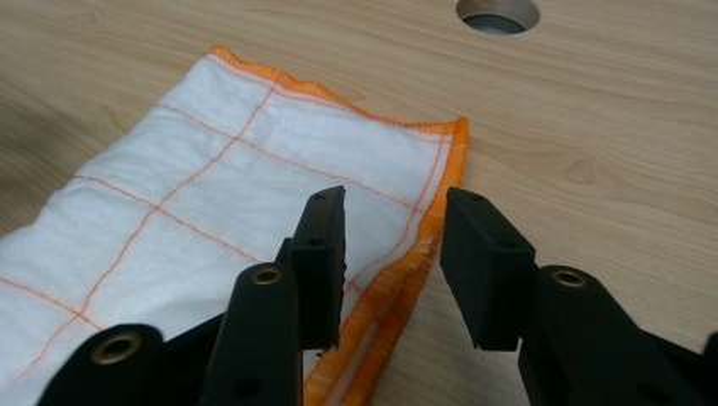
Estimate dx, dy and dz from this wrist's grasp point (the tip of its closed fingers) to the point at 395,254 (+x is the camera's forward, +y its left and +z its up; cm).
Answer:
(2.5, -0.5, -1.3)

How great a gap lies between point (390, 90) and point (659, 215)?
0.13m

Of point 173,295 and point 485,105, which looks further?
point 485,105

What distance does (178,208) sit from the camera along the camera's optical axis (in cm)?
14.0

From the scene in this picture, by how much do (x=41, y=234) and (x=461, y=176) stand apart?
0.525 feet

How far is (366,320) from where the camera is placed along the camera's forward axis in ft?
0.40

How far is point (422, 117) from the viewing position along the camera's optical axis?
179 millimetres

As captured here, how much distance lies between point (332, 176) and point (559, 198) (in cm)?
9.5

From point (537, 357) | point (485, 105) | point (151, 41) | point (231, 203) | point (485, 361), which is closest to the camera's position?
point (537, 357)

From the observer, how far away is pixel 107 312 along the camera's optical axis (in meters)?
0.13

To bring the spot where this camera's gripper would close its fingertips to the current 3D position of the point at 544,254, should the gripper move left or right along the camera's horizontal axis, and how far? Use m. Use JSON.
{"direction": "right", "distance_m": 0.061}

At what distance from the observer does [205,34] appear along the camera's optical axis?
224 millimetres

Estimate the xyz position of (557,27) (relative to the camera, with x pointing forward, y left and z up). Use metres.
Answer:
(0.214, -0.117, 0.102)

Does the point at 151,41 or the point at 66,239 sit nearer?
the point at 66,239

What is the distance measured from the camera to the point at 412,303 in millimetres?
128

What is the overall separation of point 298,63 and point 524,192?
5.37 inches

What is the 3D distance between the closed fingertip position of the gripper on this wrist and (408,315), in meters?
0.04

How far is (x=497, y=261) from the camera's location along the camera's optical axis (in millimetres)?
71

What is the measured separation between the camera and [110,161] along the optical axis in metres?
0.15

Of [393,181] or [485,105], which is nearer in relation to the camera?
[393,181]

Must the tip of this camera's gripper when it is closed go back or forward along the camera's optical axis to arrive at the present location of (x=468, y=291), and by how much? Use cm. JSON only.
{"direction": "back", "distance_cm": 3.0}

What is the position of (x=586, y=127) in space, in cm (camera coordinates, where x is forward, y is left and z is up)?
(17.2, -10.7, 3.5)

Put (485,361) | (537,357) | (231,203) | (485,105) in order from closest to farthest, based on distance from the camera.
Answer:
(537,357), (485,361), (231,203), (485,105)

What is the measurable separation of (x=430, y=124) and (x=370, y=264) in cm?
7.1

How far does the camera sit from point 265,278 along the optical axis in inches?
2.75

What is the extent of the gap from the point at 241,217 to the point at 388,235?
0.191 feet

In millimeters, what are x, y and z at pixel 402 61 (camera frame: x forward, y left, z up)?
(202, -24, 78)
